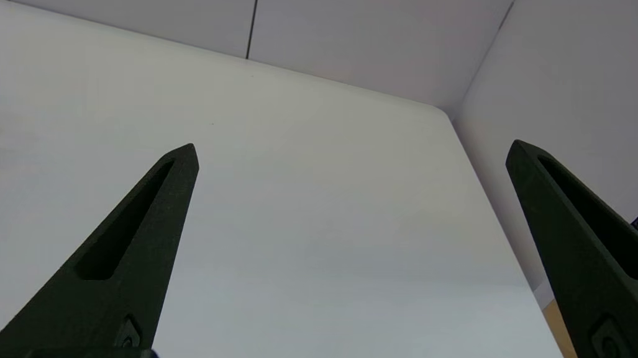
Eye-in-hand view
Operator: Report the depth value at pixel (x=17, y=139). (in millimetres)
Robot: 371
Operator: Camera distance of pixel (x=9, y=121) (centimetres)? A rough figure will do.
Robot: 39
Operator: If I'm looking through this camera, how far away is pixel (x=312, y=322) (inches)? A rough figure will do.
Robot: 12
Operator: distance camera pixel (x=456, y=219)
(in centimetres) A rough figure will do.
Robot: 45
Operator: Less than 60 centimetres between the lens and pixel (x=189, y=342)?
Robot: Yes
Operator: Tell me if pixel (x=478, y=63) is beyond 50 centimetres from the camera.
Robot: Yes
